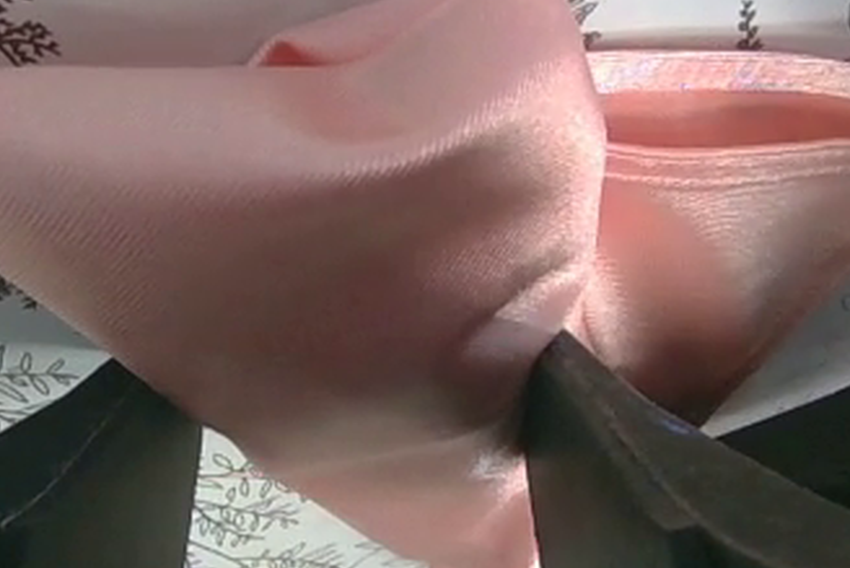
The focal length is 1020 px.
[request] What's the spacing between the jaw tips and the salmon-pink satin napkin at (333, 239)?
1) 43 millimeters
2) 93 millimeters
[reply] 1
